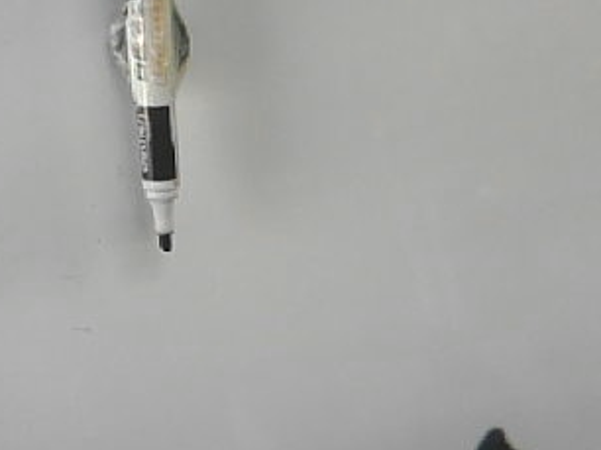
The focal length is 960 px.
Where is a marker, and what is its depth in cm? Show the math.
Position in the image: (158, 56)
Edge pixels: (127, 72), (180, 67)
Size in the image = √((180 - 127)² + (72 - 67)²) = 53 px
Physical size ≈ 2.0 cm
Distance from the camera = focal length · physical size / size in the image = 960 · 2.0 / 53 = 36.2 cm
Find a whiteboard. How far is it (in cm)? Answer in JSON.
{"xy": [533, 156], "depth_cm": 41.5}
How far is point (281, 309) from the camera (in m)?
0.424
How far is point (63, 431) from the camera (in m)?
0.429
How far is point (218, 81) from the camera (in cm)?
38.1
